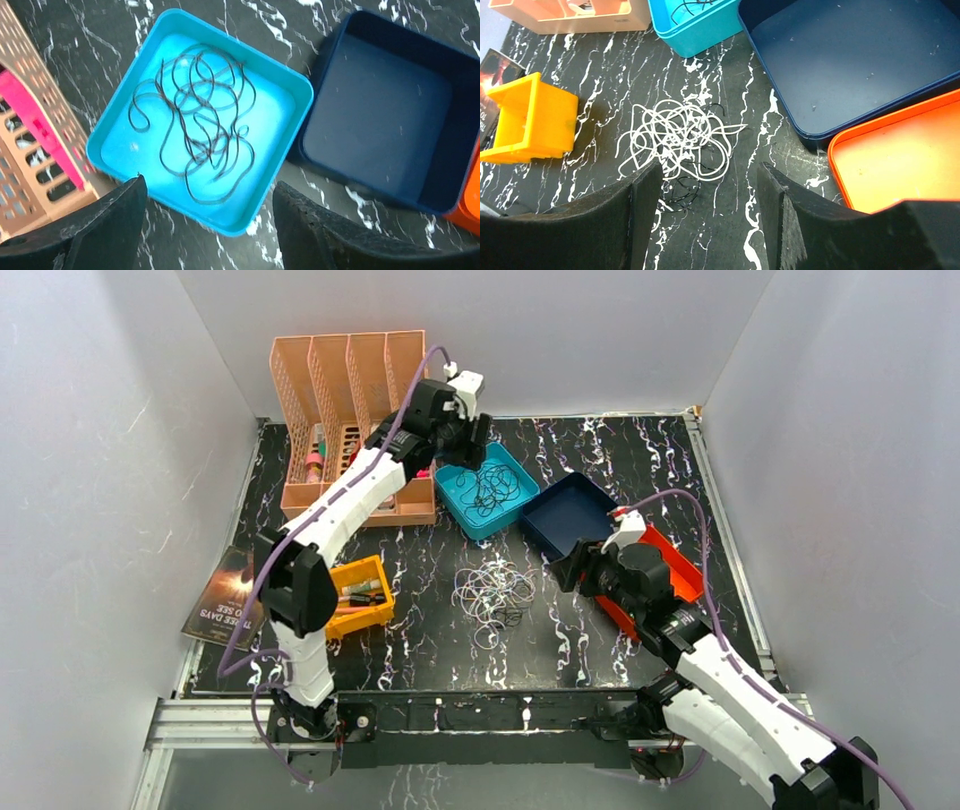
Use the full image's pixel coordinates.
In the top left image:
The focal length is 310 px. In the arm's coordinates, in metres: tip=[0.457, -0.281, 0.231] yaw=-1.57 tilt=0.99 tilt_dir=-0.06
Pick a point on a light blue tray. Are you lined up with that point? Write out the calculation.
Light blue tray: at (285, 88)
Where the gripper would land, going straight down: (193, 180)
Offset right in the image ~ 0.110 m
Offset up in the image ~ 0.112 m
Image right, in the arm's axes = (cos(yaw), sin(yaw)) = (cos(-1.57), sin(-1.57)) = (0.001, -1.000)
Image up, in the arm's axes = (-sin(yaw), cos(yaw)) = (1.000, 0.001)
Move = offset right * image right + offset up * image up = 0.110 * (0.001, -1.000) + 0.112 * (1.000, 0.001) = (0.112, -0.110) m
New position = tip + move = (0.457, -0.281) + (0.112, -0.110) = (0.569, -0.391) m
Distance to move = sqrt(0.112**2 + (-0.110)**2) = 0.157 m
Lined up (within 0.02 m)? 0.157 >= 0.02, so no
